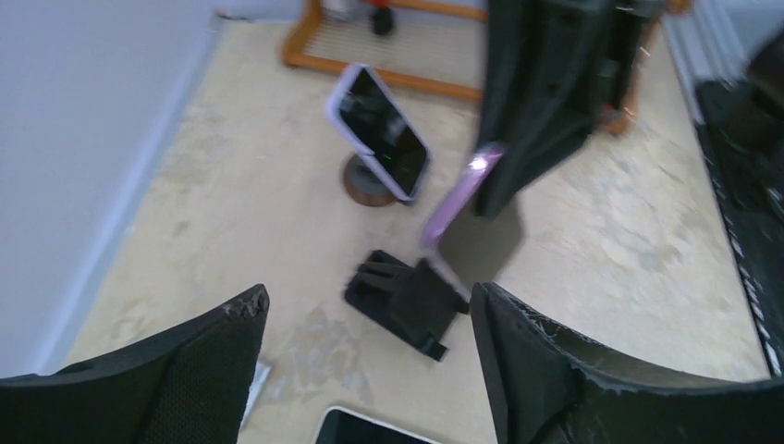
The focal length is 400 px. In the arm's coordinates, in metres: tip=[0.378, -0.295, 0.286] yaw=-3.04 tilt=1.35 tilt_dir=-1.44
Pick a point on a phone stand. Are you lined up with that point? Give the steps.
Phone stand: pixel (398, 293)
Where the gripper would land if lowered straight down: (422, 390)
Error right in the image ≈ -0.012 m
Error up in the image ≈ 0.066 m
Image right, in the arm's axes = (cos(yaw), sin(yaw)) = (cos(-3.04), sin(-3.04)) = (-0.995, -0.101)
Image up, in the arm's axes = (-sin(yaw), cos(yaw)) = (0.101, -0.995)
Move = error right · image right + error up · image up = -0.012 · (-0.995, -0.101) + 0.066 · (0.101, -0.995) = (0.019, -0.064) m
New position = tip + move = (0.378, -0.295) + (0.019, -0.064) = (0.397, -0.359) m
Length of the move = √(0.019² + (-0.064)²) = 0.067 m
Lined up (within 0.02 m)? 0.067 ≥ 0.02, so no
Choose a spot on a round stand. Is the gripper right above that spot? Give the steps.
Round stand: pixel (366, 190)
Where the gripper would land if lowered straight down: (422, 390)
Error right in the image ≈ -0.060 m
Error up in the image ≈ 0.226 m
Image right, in the arm's axes = (cos(yaw), sin(yaw)) = (cos(-3.04), sin(-3.04)) = (-0.995, -0.101)
Image up, in the arm's axes = (-sin(yaw), cos(yaw)) = (0.101, -0.995)
Move = error right · image right + error up · image up = -0.060 · (-0.995, -0.101) + 0.226 · (0.101, -0.995) = (0.083, -0.219) m
New position = tip + move = (0.378, -0.295) + (0.083, -0.219) = (0.461, -0.514) m
Length of the move = √(0.083² + (-0.219)²) = 0.234 m
Lined up (within 0.02 m)? 0.234 ≥ 0.02, so no
